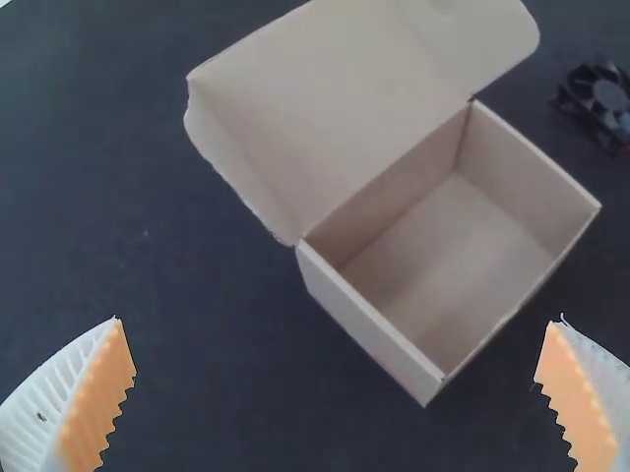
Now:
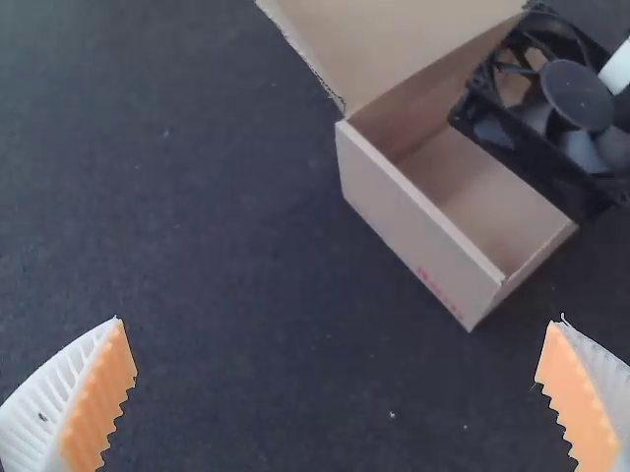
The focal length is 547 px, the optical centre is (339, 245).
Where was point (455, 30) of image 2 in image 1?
[402, 136]
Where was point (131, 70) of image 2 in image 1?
[107, 164]
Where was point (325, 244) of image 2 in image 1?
[293, 335]
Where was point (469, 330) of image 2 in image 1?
[423, 406]
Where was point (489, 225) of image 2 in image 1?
[441, 309]
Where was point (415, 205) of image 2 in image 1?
[366, 314]
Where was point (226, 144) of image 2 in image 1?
[200, 241]
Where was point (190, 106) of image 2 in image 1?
[164, 203]
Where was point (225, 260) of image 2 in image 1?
[206, 351]
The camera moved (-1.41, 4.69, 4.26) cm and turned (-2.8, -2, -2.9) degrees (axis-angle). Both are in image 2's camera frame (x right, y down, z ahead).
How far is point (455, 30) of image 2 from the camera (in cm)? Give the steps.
Match in image 1: (402, 136)
Lens distortion: too large to triangulate
Estimated depth ≈ 31.2 cm
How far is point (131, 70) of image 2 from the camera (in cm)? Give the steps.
Match in image 1: (107, 164)
Lens distortion: too large to triangulate
Estimated depth ≈ 43.9 cm
